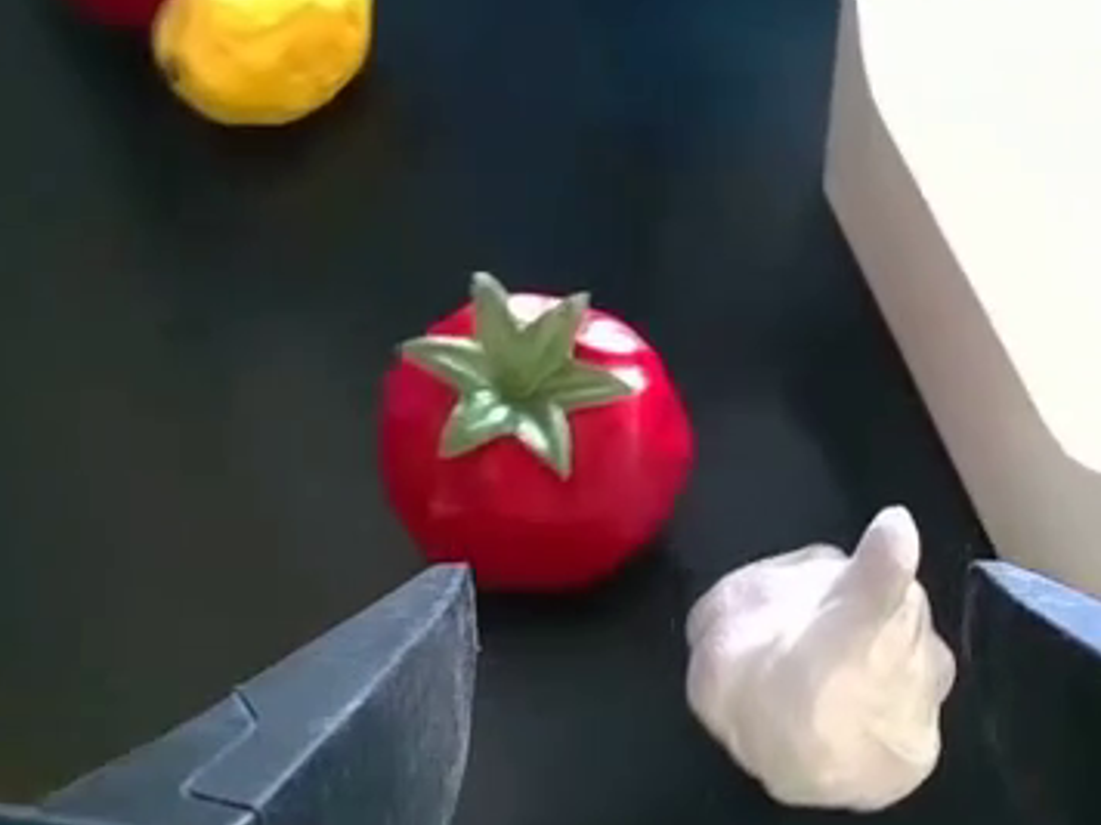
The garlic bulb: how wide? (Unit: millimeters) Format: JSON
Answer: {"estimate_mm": 52}
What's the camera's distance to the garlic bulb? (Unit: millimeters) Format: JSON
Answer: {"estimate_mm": 198}
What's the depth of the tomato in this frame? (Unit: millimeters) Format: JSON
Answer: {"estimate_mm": 203}
